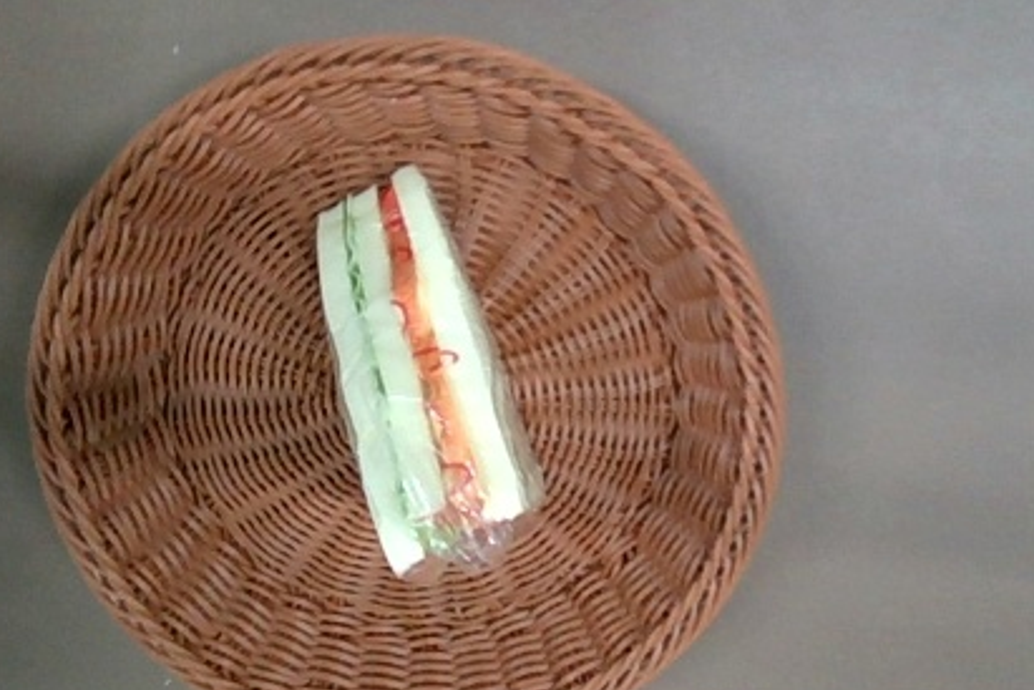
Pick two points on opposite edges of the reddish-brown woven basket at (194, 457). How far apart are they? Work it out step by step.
Actual size ≈ 29.1 cm
Edge pixels: (31, 396), (781, 396)
Apparent size = 781 − 31 = 750 px
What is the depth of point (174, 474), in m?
0.425
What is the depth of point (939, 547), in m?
0.460
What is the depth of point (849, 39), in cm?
40.8
